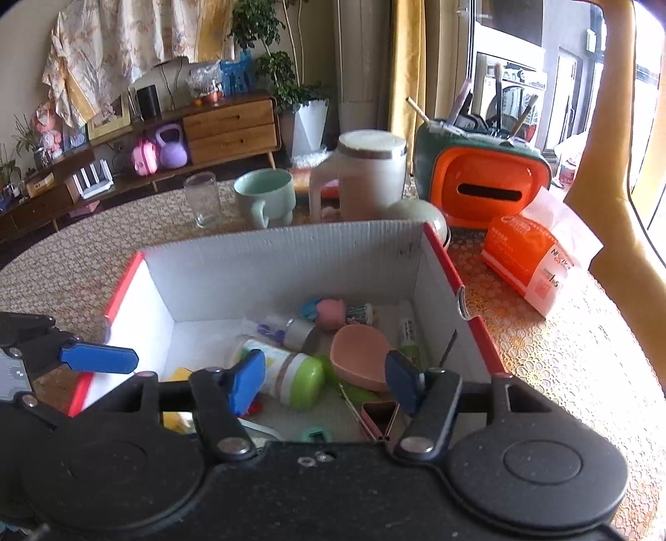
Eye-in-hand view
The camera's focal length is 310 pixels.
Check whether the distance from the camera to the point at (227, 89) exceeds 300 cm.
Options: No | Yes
No
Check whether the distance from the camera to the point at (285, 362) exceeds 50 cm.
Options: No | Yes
No
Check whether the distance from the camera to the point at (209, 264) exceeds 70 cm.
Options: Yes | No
No
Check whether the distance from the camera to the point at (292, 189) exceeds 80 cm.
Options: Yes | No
No
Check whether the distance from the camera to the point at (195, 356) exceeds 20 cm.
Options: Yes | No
Yes
